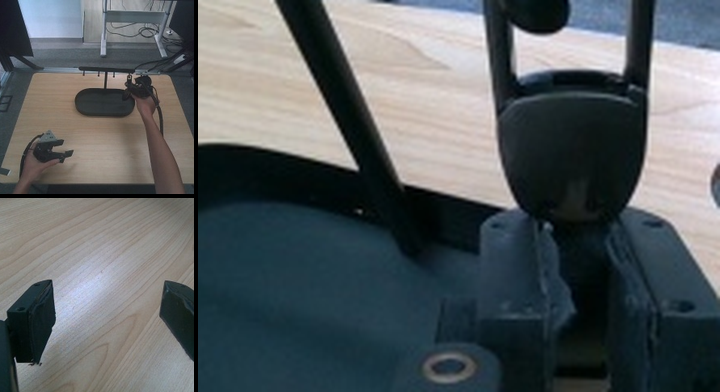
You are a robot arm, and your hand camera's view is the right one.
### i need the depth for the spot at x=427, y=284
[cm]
The camera is 27 centimeters from the spot at x=427, y=284.

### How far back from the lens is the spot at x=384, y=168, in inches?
Estimated at 9 inches.

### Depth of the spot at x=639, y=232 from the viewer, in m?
That's 0.10 meters.

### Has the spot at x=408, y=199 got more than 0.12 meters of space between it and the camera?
Yes

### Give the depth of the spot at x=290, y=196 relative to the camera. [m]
Its depth is about 0.31 meters.

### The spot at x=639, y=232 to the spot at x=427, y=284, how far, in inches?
approx 7 inches

